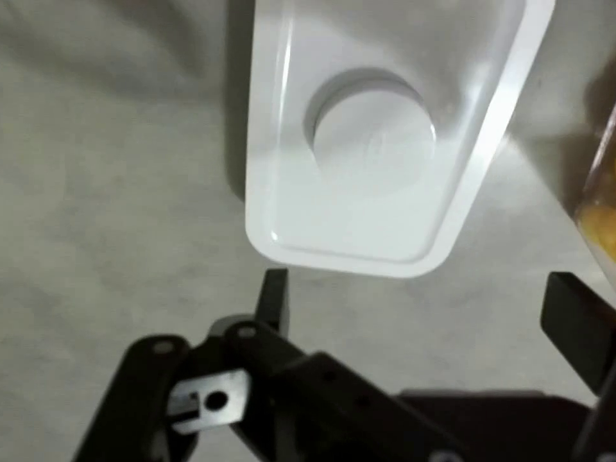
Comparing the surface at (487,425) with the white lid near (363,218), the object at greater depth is the white lid near (363,218).
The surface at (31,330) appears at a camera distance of 14.2 inches.
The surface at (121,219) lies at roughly 11.2 inches from the camera.
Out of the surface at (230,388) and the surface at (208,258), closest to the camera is the surface at (230,388).
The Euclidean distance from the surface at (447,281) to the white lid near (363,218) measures 3.1 inches.
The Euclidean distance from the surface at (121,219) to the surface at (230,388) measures 7.8 inches.
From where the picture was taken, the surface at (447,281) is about 11.7 inches away.
